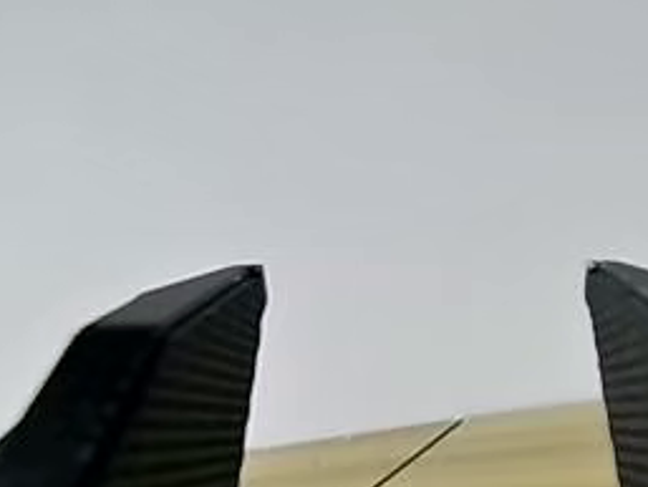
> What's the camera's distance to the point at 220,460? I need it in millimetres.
88 mm
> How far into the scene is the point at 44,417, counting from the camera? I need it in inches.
2.6 in
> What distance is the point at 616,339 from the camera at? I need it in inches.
3.4 in
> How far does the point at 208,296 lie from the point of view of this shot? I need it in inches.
3.3 in
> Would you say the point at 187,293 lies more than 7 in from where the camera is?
no
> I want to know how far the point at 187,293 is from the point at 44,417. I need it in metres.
0.024 m
